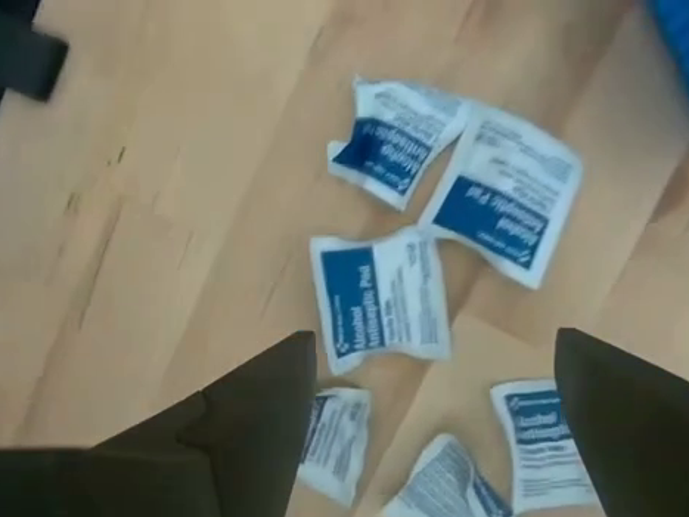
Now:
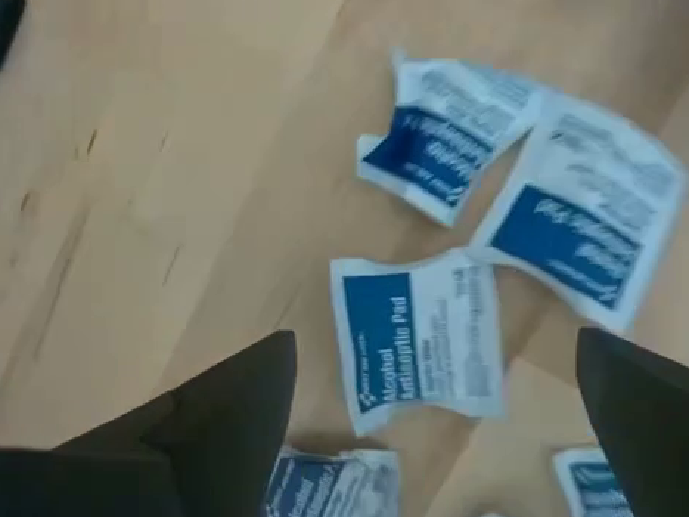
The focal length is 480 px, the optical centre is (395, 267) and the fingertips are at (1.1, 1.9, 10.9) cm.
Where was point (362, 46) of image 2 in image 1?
[333, 70]
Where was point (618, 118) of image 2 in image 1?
[525, 123]
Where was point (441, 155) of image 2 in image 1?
[392, 155]
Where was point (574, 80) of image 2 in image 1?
[496, 90]
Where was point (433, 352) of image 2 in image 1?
[393, 309]
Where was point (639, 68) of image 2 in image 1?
[546, 80]
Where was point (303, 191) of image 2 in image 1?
[287, 185]
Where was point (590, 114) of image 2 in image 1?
[504, 120]
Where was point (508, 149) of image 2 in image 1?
[445, 149]
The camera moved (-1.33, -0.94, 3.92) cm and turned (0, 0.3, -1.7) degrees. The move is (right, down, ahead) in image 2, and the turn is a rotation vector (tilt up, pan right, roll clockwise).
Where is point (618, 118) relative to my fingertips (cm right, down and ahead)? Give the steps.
In image 1: (525, 123)
Lens distortion: small
Corrected for the turn = (525, 123) rotated by (0, -0.3, 1.7) degrees = (527, 127)
Parallax in x = 527 - 618 = -91 px
Pixels from centre = 527 - 395 = 132 px
Depth = (focal length * move right - pixels from centre * move ahead) / parallax = (480 * (-1.33) - 132 * 3.92) / (-91) = (-638.4 - 517.44) / (-91) = -1155.84 / (-91) = 12.7 cm
Right of the camera = (x - centre x) * depth / focal length = (618 - 395) * 12.7 / 480 = 5.9 cm
Down from the camera = (y - centre y) * depth / focal length = (118 - 267) * 12.7 / 480 = -3.9 cm
From the fingertips = (right, down, depth) - fingertips = (5.9, -3.9, 12.7) - (1.1, 1.9, 10.9) = (4.8, -5.8, 1.8) cm
Between the fingers? no
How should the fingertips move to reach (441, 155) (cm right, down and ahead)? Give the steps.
In image 1: (392, 155)
Lens distortion: small
Corrected for the turn = (392, 155) rotated by (0, -0.3, 1.7) degrees = (393, 155)
Parallax in x = 393 - 441 = -48 px
Pixels from centre = 393 - 395 = -2 px
Depth = (focal length * move right - pixels from centre * move ahead) / parallax = (480 * (-1.33) - (-2) * 3.92) / (-48) = (-638.4 - (-7.84)) / (-48) = -630.56 / (-48) = 13.1 cm
Right of the camera = (x - centre x) * depth / focal length = (441 - 395) * 13.1 / 480 = 1.3 cm
Down from the camera = (y - centre y) * depth / focal length = (155 - 267) * 13.1 / 480 = -3.1 cm
From the fingertips = (right, down, depth) - fingertips = (1.3, -3.1, 13.1) - (1.1, 1.9, 10.9) = (0.2, -5.0, 2.2) cm
Between the fingers? no
